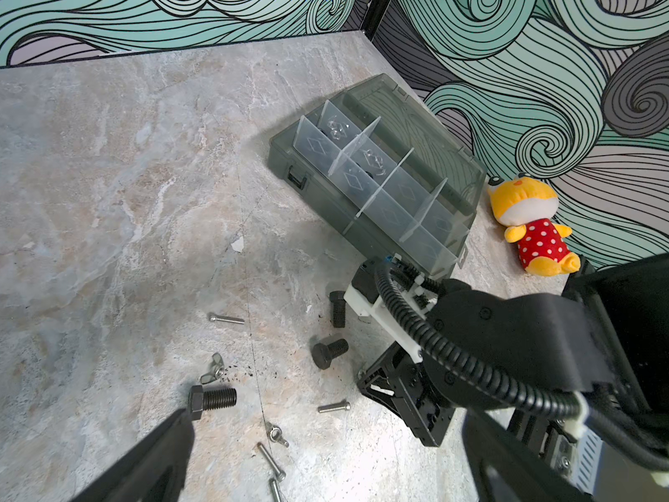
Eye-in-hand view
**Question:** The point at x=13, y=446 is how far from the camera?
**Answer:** 20.5 cm

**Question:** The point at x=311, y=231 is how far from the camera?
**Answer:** 39.4 cm

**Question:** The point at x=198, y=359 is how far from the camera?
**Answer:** 27.6 cm

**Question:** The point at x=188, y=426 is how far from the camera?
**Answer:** 8.9 cm

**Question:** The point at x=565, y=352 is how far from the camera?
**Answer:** 12.1 cm

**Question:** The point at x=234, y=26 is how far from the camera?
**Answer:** 50.6 cm

